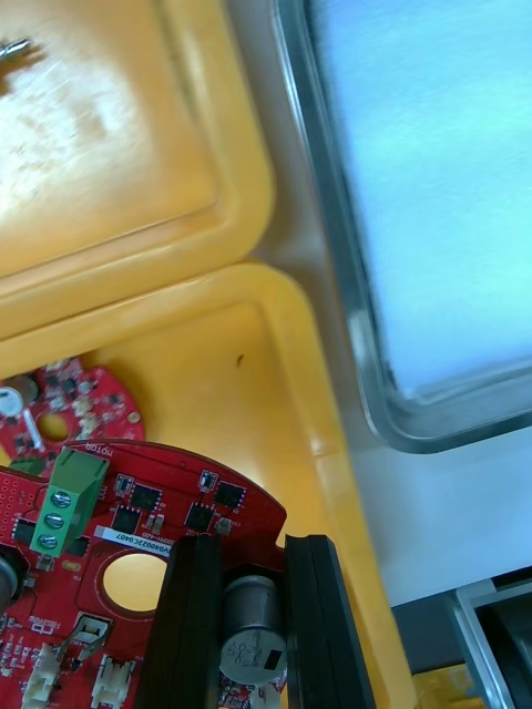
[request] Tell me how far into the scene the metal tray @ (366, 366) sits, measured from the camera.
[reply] 0.226 meters or so.
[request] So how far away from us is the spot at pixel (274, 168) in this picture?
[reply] Roughly 0.215 meters.
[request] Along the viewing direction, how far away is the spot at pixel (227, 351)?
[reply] About 0.244 meters from the camera.
